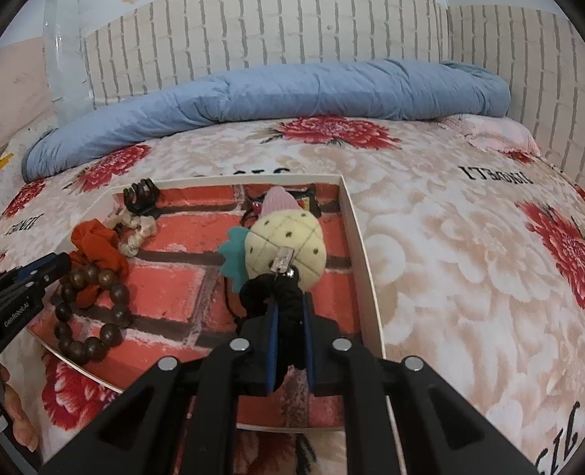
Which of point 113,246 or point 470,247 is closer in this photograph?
point 113,246

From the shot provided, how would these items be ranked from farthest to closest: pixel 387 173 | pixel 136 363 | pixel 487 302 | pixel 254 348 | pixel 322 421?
pixel 387 173 > pixel 487 302 > pixel 136 363 > pixel 322 421 > pixel 254 348

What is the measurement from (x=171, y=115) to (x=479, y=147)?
857 mm

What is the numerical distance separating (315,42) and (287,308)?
1.09 m

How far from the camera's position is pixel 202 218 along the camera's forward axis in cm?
25.2

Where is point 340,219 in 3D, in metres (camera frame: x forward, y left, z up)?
(0.243, -0.050, 0.018)

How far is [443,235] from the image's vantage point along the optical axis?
21.0cm

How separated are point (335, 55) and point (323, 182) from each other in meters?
0.93

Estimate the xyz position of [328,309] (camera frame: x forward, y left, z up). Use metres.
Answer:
(0.167, -0.027, -0.053)

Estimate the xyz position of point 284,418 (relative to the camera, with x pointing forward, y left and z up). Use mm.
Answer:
(108, 4, -106)

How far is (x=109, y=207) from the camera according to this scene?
0.27 metres

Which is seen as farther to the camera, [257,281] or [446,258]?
[446,258]

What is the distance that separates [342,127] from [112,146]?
0.67m

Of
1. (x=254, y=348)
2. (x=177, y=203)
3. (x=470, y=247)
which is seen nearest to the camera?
(x=254, y=348)

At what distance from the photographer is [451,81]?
484mm

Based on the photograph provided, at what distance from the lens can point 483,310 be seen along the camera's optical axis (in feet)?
0.47

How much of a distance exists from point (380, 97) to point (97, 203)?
68.2 cm

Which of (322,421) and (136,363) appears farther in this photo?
(136,363)

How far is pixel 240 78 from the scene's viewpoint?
22.12 inches

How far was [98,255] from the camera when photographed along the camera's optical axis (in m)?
0.15

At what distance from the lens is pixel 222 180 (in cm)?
26.5

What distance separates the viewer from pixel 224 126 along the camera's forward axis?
555 mm

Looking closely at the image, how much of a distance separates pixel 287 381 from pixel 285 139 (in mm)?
420
